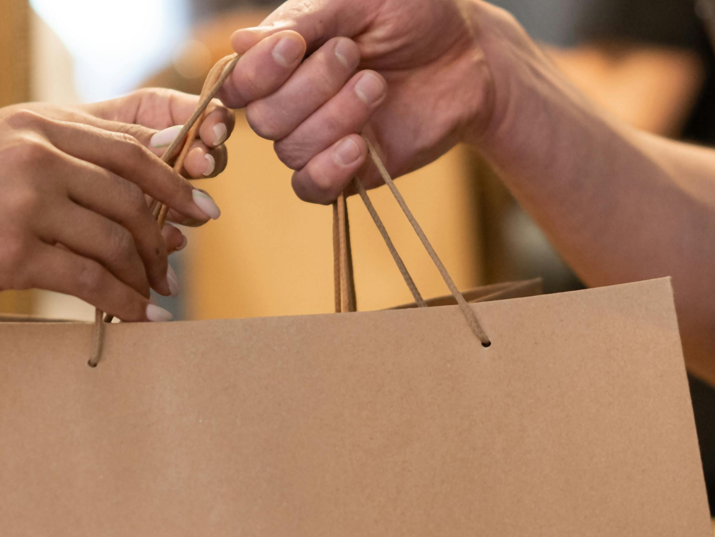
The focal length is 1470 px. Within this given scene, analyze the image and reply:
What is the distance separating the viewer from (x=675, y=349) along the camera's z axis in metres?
0.64

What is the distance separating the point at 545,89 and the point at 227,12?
770 millimetres

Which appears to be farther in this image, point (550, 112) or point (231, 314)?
point (231, 314)

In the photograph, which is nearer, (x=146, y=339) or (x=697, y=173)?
(x=146, y=339)

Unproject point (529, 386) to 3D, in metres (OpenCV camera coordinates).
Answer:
(0.07, 0.05, 0.64)

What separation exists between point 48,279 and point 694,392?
1.03 m

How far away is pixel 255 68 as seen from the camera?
671 millimetres

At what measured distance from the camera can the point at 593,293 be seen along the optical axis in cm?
64

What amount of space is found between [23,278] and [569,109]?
0.35 meters

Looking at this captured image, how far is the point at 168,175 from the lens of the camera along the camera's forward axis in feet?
2.05

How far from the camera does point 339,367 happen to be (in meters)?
0.62

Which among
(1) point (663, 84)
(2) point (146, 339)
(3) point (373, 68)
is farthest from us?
(1) point (663, 84)

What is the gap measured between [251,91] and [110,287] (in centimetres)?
12

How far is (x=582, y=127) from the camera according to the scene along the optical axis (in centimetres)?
82

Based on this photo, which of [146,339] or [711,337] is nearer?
[146,339]

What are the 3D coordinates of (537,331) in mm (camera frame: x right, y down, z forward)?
(77, 27, 638)

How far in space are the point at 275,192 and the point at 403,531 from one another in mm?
941

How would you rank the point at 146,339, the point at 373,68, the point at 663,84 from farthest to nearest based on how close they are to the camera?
1. the point at 663,84
2. the point at 373,68
3. the point at 146,339

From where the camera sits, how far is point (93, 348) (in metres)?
0.60

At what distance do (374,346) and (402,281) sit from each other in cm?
85

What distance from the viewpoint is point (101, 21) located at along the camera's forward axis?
1.54 metres

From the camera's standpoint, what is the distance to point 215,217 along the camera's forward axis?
65cm

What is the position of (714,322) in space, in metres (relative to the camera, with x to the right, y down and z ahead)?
(0.21, 0.03, 0.86)
